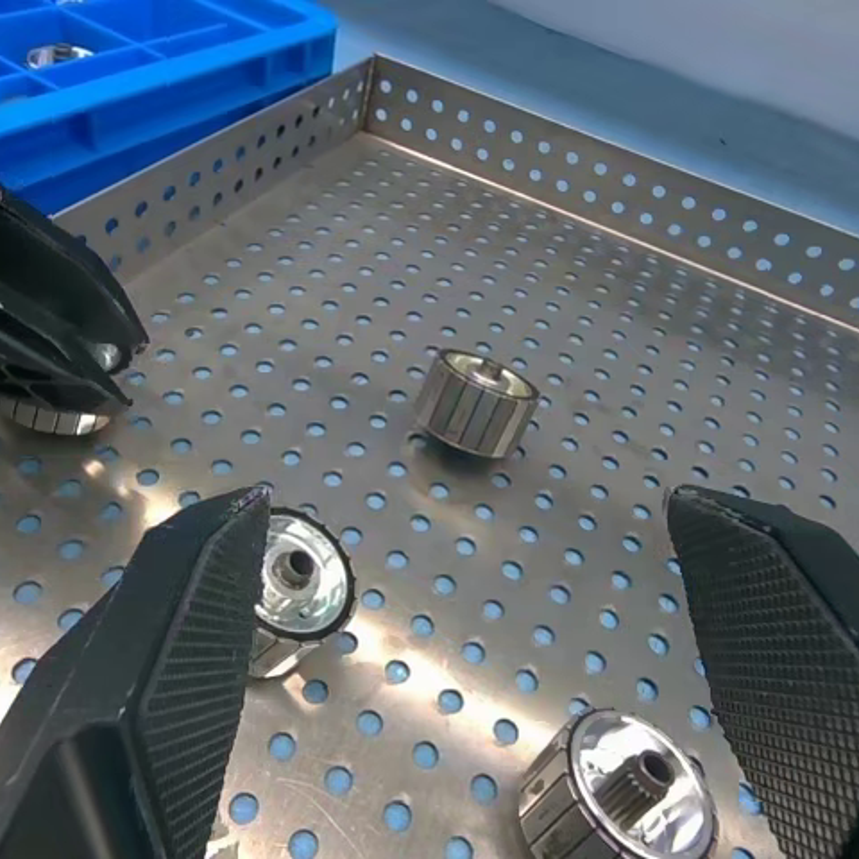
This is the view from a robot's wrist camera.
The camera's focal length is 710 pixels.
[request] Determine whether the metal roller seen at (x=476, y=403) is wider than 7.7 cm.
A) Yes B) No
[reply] B)
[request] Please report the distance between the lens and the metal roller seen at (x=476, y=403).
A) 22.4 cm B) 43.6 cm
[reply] A)
